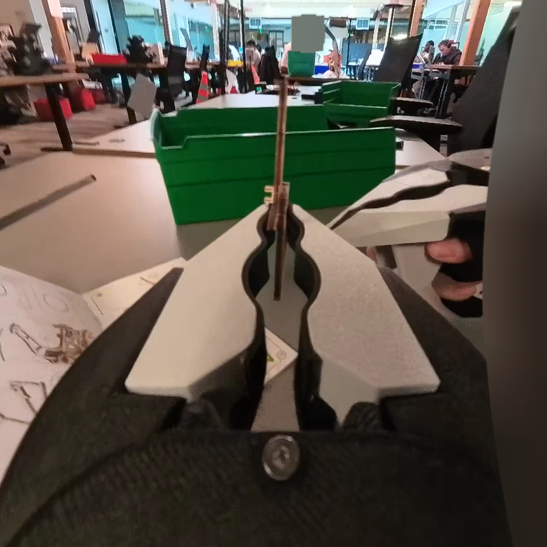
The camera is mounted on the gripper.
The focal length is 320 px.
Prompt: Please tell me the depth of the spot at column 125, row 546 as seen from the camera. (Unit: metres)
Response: 0.046 meters

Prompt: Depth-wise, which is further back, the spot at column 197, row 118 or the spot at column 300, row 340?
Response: the spot at column 197, row 118

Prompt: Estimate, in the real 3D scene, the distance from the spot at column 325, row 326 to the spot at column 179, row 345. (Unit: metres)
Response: 0.034 meters

